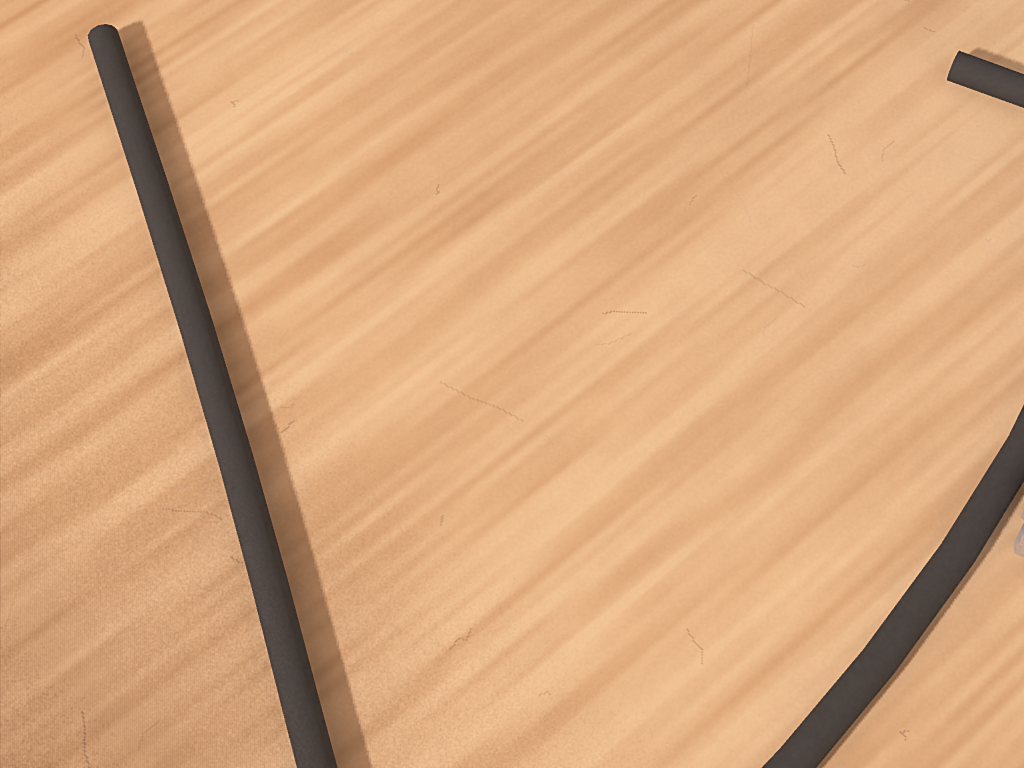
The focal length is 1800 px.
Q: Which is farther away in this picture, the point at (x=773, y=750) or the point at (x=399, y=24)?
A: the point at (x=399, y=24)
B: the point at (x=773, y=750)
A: A: the point at (x=399, y=24)
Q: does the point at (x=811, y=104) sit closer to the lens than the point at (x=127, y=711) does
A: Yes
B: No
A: B: No
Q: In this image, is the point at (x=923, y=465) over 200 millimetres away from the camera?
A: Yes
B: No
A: A: Yes
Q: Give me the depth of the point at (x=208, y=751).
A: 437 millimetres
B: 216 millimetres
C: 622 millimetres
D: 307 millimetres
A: D: 307 millimetres
